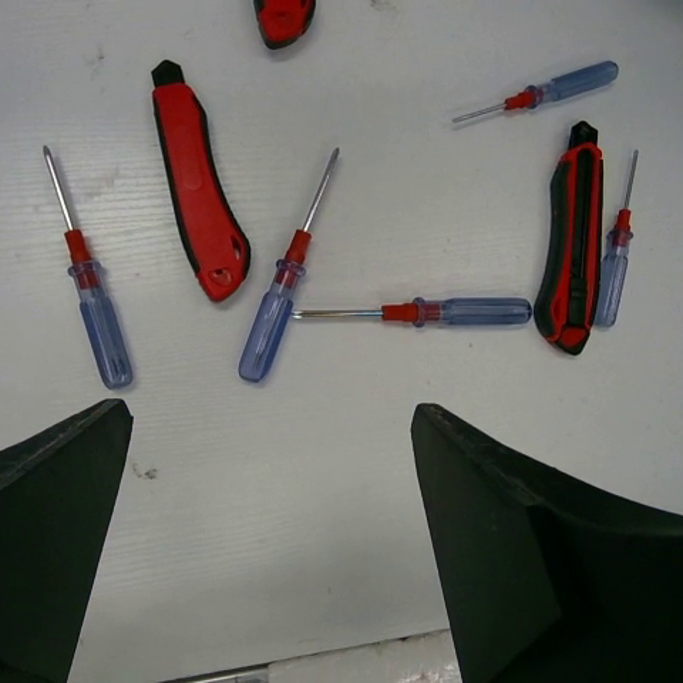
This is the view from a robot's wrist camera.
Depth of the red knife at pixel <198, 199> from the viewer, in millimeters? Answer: The red knife at pixel <198, 199> sits about 344mm away.
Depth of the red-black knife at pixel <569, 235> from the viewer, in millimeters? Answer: The red-black knife at pixel <569, 235> sits about 376mm away.
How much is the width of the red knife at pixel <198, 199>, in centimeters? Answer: Around 3.1cm across.
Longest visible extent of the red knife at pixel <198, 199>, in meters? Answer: close to 0.155m
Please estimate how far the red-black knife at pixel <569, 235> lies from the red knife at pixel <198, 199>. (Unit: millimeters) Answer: About 250mm, straight-line.
